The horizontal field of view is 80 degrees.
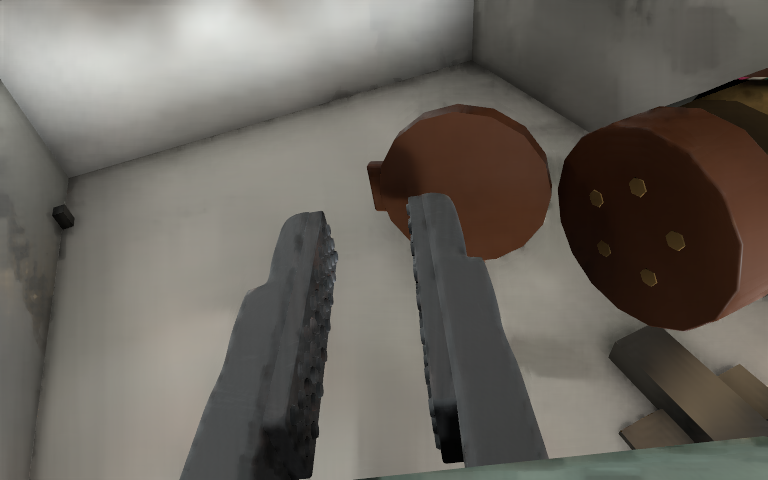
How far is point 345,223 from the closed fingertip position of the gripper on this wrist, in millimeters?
76

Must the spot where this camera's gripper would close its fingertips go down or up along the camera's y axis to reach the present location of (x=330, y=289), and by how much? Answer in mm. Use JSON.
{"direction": "down", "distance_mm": 25}

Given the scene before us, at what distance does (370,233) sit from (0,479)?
0.142m

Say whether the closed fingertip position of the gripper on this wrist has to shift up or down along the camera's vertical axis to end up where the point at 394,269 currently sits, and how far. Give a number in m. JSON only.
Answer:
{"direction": "down", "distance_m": 0.025}

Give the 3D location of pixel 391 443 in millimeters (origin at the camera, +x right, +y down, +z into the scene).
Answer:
(2, 60, 135)

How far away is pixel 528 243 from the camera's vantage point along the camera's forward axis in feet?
0.617

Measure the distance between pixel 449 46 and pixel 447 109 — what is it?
21.6 centimetres

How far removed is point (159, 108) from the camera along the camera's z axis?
0.257 metres

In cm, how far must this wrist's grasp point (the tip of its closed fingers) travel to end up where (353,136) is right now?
13.7

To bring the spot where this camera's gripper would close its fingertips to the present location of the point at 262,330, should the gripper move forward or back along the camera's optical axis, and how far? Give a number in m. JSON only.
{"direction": "back", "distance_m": 0.053}

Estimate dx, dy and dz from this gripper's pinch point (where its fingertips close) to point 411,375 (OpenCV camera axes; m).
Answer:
(0.013, 0.058, 0.016)

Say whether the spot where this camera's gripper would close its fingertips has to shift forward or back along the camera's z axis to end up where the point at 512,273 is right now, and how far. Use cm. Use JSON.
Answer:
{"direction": "forward", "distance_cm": 4.3}

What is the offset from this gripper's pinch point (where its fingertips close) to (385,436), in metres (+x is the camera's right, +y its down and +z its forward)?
(0.004, 0.072, 0.002)

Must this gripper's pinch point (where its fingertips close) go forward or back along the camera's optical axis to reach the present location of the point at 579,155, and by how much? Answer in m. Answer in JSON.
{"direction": "back", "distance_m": 0.026}

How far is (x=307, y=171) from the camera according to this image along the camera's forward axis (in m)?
0.241

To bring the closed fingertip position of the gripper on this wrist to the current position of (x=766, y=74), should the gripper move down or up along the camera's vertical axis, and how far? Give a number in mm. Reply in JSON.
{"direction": "up", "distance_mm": 23}

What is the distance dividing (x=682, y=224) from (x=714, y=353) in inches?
3.27

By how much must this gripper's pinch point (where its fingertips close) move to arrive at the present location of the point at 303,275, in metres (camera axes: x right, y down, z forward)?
(-0.013, 0.021, -0.041)

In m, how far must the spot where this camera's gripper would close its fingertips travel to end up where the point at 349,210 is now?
0.081

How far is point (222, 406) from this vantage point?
0.226 feet
